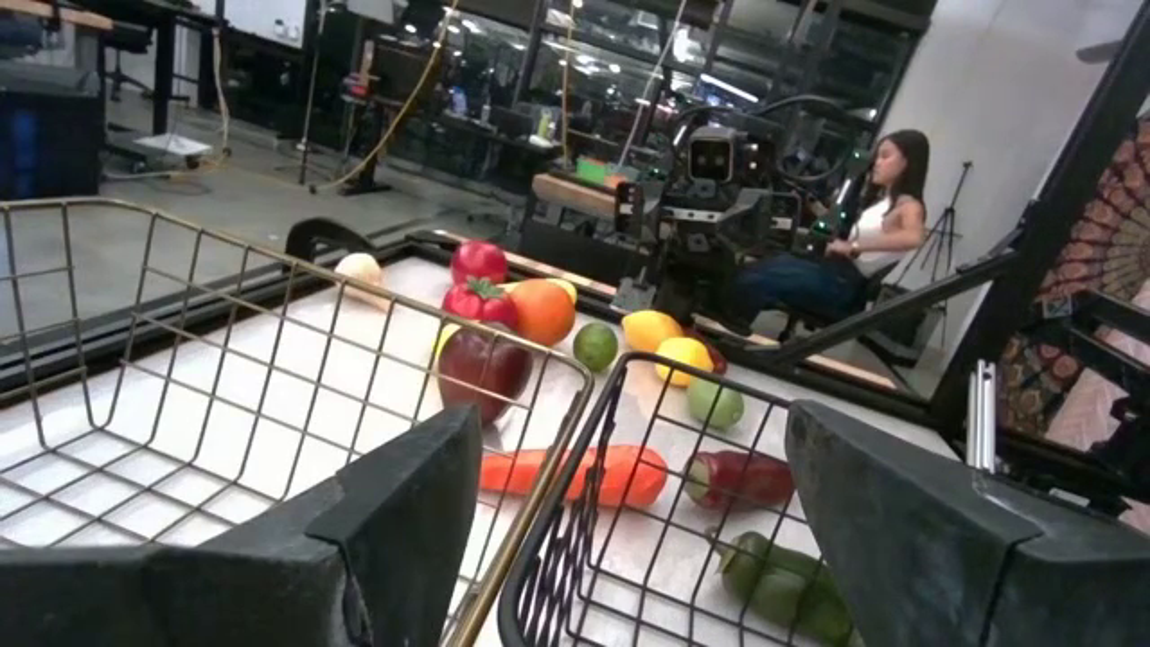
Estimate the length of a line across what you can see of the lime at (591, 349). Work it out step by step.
True span ≈ 4.7 cm
Opposite edges: (580, 361), (612, 329)
Span in the image = √((612 − 580)² + (361 − 329)²) = 45 px
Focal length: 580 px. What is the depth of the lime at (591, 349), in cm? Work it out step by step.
Distance = focal length × true span ÷ span in the image = 580 × 4.7 ÷ 45 = 60.6 cm
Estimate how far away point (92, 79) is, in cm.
298.1
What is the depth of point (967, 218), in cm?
370.4
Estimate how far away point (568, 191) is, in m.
2.069
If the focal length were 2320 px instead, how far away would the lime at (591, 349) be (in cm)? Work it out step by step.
Distance = focal length × true span ÷ span in the image = 2320 × 4.7 ÷ 45 = 242.3 cm
